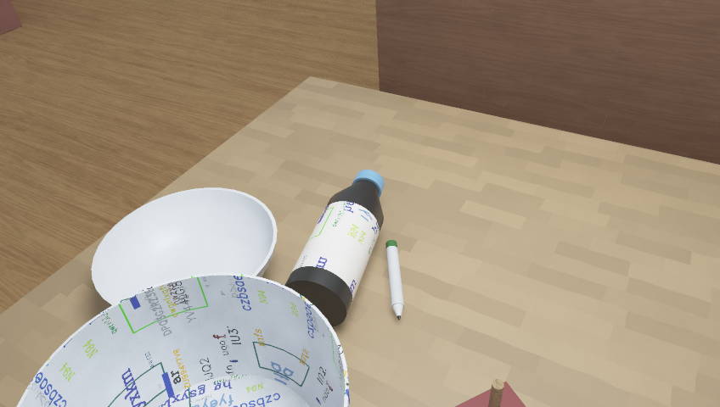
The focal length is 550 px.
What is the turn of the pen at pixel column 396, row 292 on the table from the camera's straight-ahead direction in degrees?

1 degree

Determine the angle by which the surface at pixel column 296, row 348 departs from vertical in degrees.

14 degrees

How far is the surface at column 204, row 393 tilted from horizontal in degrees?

0 degrees

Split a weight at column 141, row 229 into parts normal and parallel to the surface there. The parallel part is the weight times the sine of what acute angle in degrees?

59 degrees

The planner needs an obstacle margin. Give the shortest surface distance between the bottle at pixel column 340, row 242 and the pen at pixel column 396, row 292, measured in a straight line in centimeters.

1.0 centimeters

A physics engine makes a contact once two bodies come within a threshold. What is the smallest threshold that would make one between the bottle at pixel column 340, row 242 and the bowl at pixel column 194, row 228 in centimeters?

2.1 centimeters

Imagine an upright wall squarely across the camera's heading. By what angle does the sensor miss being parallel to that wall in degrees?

40 degrees

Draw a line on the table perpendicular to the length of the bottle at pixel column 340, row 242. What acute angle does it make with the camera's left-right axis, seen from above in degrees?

20 degrees

